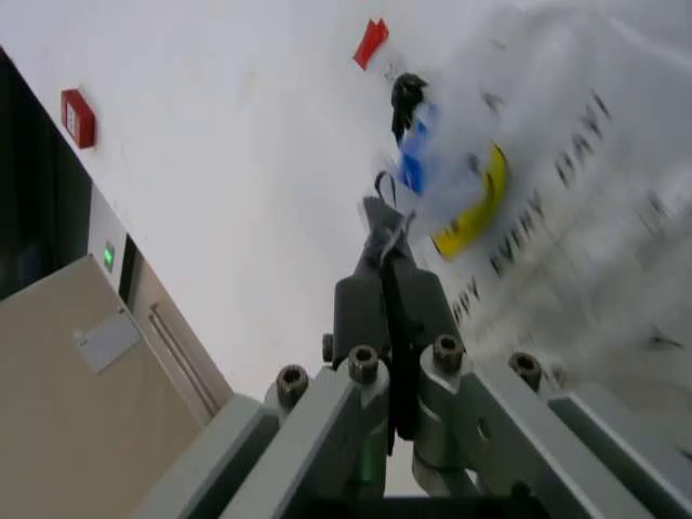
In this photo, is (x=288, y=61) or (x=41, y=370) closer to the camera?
(x=288, y=61)

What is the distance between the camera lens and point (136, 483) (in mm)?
1917

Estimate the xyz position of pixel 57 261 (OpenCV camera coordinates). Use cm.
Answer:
(-381.2, -1.3, 465.8)

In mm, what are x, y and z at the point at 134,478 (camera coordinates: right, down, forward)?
(-1149, 896, 1925)

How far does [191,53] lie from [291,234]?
1.117 feet

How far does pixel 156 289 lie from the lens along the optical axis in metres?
3.972

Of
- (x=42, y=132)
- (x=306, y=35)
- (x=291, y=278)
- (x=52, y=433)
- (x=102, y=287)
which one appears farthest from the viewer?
(x=42, y=132)

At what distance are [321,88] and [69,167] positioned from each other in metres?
4.515

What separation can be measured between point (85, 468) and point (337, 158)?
6.732 feet

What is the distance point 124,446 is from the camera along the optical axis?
1.973 metres

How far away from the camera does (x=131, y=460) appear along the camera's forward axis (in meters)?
1.958

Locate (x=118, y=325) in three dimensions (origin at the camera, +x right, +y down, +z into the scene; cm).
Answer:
(-146.1, 31.1, 227.5)

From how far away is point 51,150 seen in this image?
392.5cm

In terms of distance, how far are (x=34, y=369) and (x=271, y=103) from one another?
7.008 feet

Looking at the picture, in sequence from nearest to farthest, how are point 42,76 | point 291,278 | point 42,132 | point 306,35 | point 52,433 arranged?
point 306,35, point 291,278, point 42,76, point 52,433, point 42,132

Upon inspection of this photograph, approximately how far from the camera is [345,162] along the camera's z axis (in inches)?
23.66

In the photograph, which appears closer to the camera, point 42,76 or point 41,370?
point 42,76

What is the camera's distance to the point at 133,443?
2.003 metres

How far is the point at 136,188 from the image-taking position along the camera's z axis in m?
0.950

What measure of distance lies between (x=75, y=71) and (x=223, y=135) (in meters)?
0.558

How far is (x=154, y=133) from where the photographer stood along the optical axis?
0.841 metres

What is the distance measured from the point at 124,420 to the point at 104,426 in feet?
0.333

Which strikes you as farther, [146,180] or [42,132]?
[42,132]
